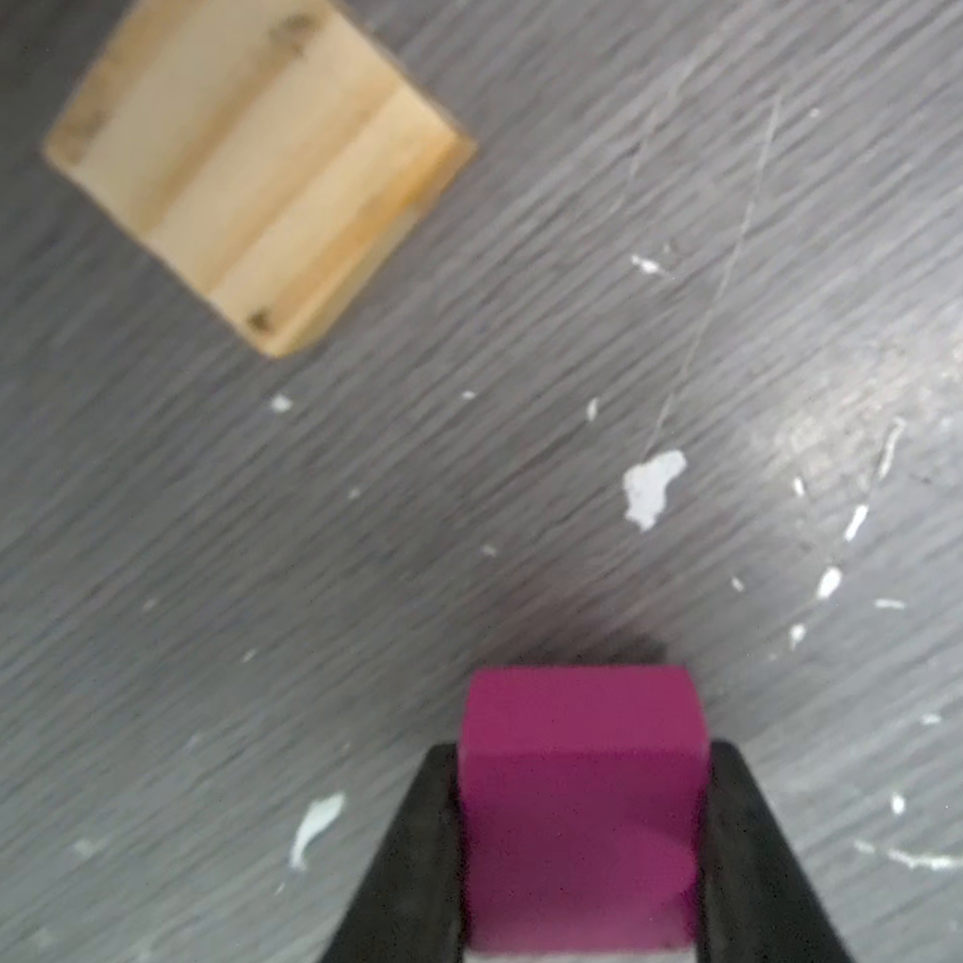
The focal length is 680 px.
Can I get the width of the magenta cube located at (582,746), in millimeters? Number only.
28
